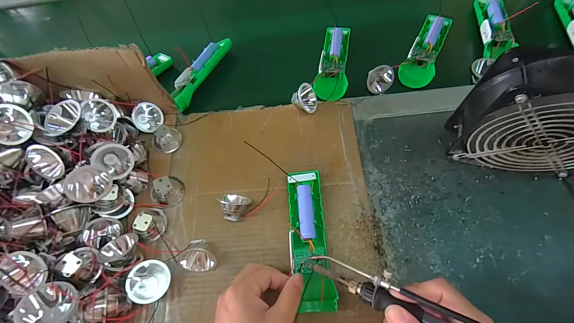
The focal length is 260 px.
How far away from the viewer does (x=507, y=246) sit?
30.8 centimetres

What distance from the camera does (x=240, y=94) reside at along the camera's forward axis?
0.921 m

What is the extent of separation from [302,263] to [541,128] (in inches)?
10.72

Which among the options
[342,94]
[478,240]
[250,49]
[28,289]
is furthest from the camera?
[250,49]

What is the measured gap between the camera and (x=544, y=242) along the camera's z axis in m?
0.304

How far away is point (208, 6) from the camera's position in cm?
77.6

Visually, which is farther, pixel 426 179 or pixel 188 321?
pixel 426 179

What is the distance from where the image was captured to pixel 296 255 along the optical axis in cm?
30.4

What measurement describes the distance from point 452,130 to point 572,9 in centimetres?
24.6

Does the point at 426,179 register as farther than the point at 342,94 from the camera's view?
No

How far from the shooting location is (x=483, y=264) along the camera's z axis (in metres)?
0.303

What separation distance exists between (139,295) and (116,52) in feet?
0.925

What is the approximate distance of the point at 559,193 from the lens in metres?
0.316

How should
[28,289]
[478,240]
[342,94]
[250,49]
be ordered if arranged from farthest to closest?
1. [250,49]
2. [342,94]
3. [478,240]
4. [28,289]

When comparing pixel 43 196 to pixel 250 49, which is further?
pixel 250 49

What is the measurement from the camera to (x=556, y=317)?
271mm

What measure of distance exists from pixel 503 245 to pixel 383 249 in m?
0.138

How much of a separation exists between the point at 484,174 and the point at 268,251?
11.54 inches

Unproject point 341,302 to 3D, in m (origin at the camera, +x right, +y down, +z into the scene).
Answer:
(0.062, 0.158, 0.297)

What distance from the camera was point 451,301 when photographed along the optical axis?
0.212 metres

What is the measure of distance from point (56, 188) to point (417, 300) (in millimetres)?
375

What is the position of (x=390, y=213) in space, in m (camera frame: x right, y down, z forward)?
(0.133, 0.066, 0.338)

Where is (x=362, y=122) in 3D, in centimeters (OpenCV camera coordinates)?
(11.1, -5.7, 38.9)
